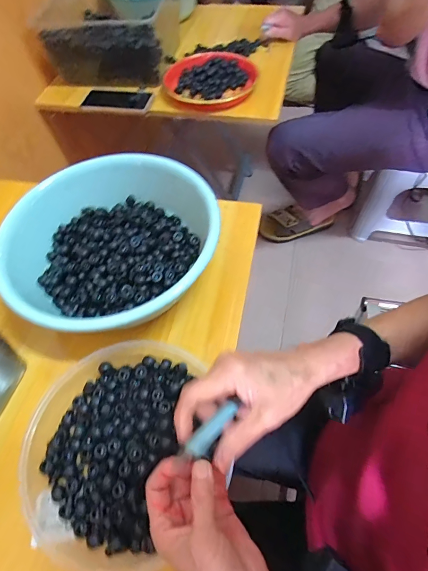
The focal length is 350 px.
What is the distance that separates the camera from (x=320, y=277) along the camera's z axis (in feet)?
3.992

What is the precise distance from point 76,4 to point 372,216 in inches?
41.62

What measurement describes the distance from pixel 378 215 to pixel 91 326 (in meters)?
1.041

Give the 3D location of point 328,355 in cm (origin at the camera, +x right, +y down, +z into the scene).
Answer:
(10.3, 6.3, 31.1)

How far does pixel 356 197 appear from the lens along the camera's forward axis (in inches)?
48.50

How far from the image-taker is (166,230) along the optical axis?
0.556 m

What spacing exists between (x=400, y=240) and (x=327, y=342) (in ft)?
3.255

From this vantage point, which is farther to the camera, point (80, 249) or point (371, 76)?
point (371, 76)

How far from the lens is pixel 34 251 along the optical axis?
1.715 ft

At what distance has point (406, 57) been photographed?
1.028 meters

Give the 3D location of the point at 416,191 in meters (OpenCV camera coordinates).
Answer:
(0.572, -0.266, 0.978)

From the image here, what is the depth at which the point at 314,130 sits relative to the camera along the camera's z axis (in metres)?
0.865

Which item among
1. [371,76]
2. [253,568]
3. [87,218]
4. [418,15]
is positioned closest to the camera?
[253,568]

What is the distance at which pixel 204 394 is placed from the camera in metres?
0.283

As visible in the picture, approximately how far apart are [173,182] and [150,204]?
0.065 m

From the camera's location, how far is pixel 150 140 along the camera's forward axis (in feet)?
3.544

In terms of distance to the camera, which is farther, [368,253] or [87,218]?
[368,253]

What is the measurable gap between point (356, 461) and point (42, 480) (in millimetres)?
344

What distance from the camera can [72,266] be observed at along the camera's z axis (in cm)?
51.5

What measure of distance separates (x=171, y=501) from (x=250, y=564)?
0.076m

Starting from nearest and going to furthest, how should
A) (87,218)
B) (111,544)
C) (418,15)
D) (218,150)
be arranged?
(111,544), (87,218), (418,15), (218,150)

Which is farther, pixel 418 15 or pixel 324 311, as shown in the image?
pixel 324 311

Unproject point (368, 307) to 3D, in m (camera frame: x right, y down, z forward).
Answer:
(0.314, 0.044, 0.703)
